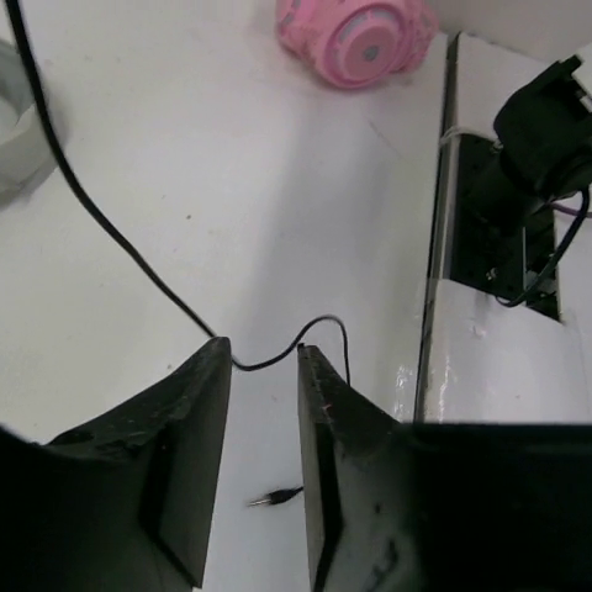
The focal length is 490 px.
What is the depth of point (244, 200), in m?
0.436
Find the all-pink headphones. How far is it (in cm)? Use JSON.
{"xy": [357, 42], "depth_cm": 46.7}
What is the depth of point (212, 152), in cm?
45.4
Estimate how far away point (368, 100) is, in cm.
53.9
